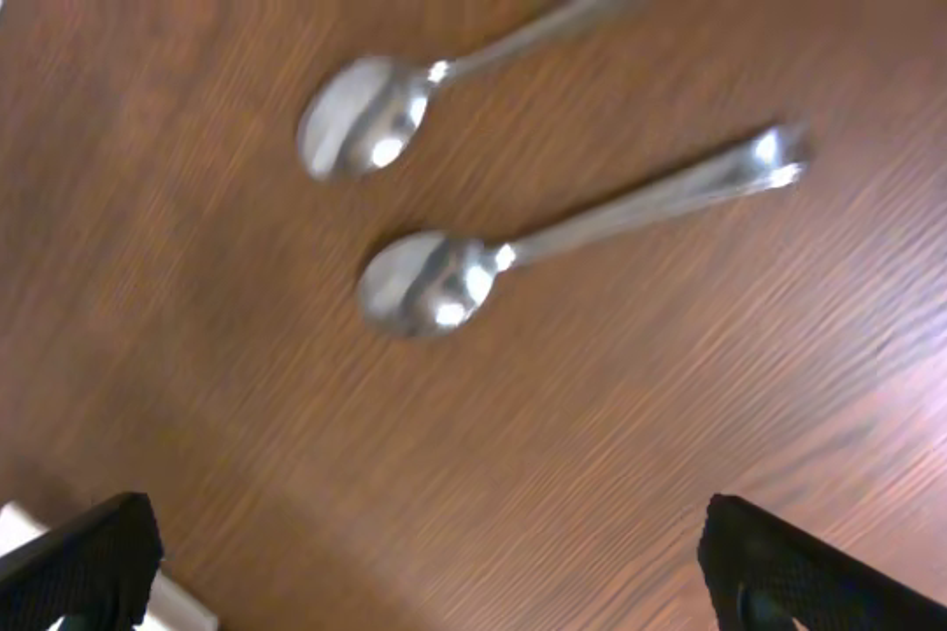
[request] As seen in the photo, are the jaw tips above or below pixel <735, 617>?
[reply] above
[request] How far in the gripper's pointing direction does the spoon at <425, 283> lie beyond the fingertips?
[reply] around 158 millimeters
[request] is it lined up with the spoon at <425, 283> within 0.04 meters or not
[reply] yep
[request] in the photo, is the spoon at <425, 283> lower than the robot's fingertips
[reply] nope
